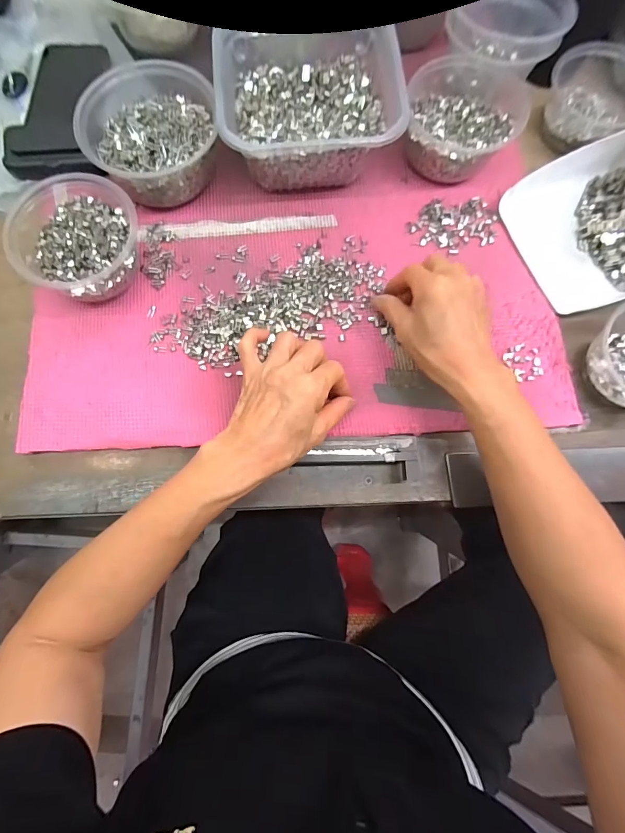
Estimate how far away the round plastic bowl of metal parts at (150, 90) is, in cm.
39.2
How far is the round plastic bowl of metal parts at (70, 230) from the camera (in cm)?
37.1
